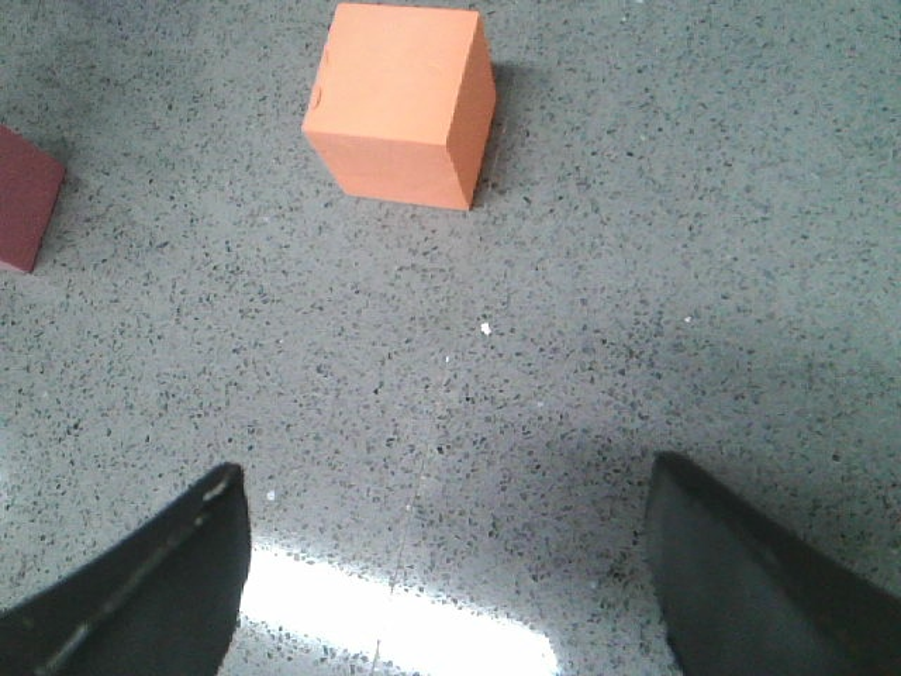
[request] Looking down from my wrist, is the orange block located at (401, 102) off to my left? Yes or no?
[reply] Yes.
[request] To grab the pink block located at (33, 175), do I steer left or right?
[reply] From what I can see, left.
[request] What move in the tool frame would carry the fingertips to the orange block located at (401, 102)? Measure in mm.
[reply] It's 22 millimetres left, 56 millimetres up and 186 millimetres forward in the gripper's frame.
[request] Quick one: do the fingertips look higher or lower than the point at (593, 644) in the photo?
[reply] The fingertips are higher in the photo.
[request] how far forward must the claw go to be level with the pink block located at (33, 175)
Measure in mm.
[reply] Roughly 247 millimetres ahead of the tips.
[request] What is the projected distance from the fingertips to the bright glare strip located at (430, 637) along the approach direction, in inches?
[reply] About 4.4 inches.
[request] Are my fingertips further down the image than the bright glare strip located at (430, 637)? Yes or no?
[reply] No.
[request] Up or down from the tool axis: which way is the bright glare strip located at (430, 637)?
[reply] Go down.
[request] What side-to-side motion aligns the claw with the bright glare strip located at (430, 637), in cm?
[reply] Approximately 1.0 centimetres left.
